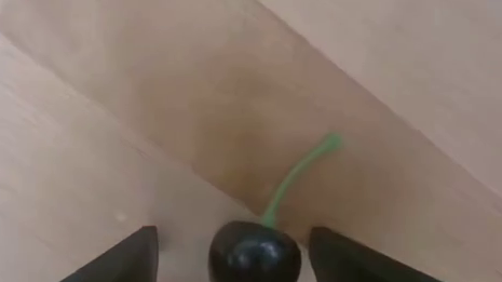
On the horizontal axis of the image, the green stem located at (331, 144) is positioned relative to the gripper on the right.
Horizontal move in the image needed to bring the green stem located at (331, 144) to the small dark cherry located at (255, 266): left.
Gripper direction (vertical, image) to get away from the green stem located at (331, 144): down.
